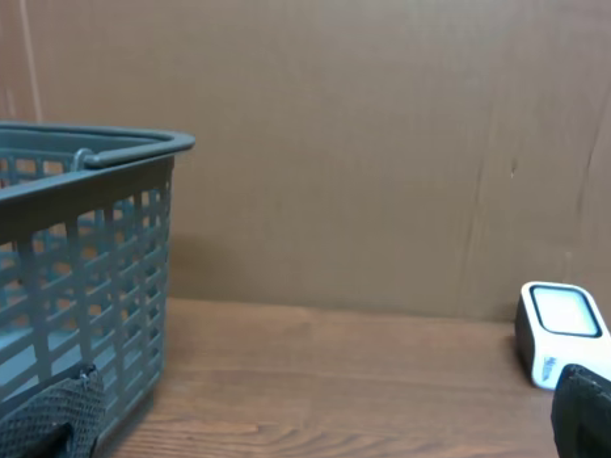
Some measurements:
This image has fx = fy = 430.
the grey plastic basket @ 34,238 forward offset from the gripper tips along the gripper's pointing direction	5.9 inches
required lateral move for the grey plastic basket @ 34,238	left
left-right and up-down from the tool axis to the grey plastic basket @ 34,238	left by 6.6 inches and down by 1.4 inches
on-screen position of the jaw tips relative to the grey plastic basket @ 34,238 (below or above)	below
